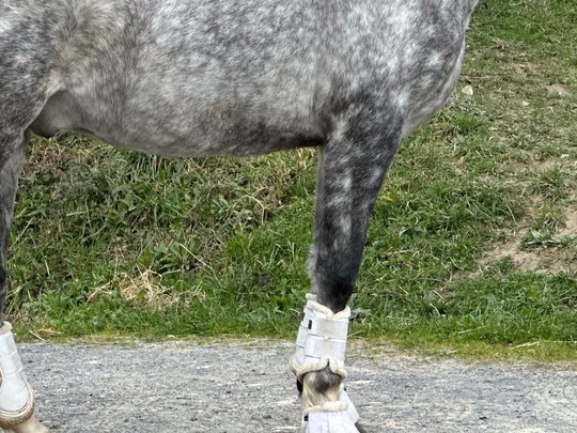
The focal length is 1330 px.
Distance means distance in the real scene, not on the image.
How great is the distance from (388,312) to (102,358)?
1728 millimetres

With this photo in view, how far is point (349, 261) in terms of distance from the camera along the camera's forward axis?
4.87 m

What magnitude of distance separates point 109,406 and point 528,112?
489cm

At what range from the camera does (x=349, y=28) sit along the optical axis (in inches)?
187

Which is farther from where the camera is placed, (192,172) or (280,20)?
(192,172)

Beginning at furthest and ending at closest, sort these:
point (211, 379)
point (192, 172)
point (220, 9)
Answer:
1. point (192, 172)
2. point (211, 379)
3. point (220, 9)

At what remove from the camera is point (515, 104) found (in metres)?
10.0

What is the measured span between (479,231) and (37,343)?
285cm

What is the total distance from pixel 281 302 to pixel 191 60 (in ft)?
12.5

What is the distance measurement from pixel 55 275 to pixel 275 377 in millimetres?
3151

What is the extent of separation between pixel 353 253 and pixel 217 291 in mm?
3741

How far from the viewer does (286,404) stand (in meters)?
6.03

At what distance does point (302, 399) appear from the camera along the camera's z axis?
509 cm

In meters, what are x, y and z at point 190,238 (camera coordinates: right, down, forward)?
(-0.67, 0.15, 9.17)

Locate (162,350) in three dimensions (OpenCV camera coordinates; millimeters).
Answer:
(-701, 742, 7502)

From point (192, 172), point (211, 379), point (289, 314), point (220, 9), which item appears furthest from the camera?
point (192, 172)

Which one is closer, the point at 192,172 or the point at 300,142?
the point at 300,142

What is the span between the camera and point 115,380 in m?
6.66

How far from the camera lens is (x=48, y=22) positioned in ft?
14.7

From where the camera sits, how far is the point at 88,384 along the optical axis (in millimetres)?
6586

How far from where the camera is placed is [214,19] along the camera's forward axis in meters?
4.64

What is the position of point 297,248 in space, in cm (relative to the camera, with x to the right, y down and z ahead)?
(6, 21, 876)
